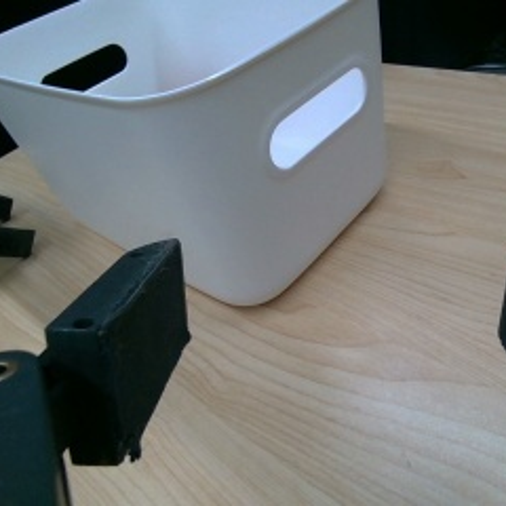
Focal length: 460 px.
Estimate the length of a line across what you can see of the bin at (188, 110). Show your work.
Real span ≈ 24.9 cm
Opposite edges: (26, 152), (384, 152)
Span in pixels = 384 − 26 = 358 px
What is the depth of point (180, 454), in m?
0.231
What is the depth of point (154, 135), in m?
0.199
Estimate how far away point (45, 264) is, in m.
0.373
